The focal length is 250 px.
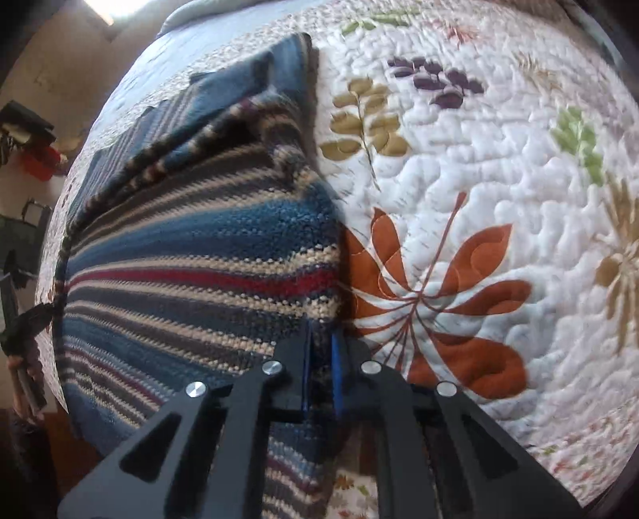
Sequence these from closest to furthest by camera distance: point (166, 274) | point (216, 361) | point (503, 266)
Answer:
point (503, 266)
point (216, 361)
point (166, 274)

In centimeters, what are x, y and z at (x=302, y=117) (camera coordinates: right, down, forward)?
(-1.4, -10.7, 15.9)

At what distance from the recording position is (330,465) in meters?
0.096

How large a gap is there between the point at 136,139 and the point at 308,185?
28.8cm

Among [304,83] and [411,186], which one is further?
[304,83]

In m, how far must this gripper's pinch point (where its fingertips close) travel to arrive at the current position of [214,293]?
0.066

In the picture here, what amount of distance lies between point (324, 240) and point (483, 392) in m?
0.109

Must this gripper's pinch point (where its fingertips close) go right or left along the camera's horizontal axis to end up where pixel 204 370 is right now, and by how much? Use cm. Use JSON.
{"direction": "left", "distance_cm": 7.0}

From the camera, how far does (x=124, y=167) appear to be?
188mm

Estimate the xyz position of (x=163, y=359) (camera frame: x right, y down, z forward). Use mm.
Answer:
(-111, 69, 136)

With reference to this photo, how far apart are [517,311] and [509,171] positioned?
7.9 cm

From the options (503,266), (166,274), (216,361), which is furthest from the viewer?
(166,274)

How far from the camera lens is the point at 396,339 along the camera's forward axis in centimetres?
10.7

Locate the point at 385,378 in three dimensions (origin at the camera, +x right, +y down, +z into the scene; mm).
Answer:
(21, 37, 70)

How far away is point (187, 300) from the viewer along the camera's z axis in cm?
13.9

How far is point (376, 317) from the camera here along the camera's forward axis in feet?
0.368

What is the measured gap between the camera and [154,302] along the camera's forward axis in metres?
0.150

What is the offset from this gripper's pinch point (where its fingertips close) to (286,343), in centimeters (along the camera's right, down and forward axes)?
(-1.5, -0.4, -3.6)

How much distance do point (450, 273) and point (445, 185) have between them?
48 millimetres

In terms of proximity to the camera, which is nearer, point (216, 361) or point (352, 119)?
point (216, 361)

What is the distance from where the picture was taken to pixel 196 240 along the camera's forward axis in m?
0.146

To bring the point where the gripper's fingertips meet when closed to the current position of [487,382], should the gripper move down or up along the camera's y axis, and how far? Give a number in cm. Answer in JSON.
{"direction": "down", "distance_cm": 2.1}

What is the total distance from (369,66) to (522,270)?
0.668 feet

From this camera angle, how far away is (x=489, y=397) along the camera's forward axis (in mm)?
84

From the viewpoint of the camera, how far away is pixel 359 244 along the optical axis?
124mm

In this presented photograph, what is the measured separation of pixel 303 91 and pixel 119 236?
22.8cm

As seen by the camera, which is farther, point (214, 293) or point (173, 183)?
point (173, 183)
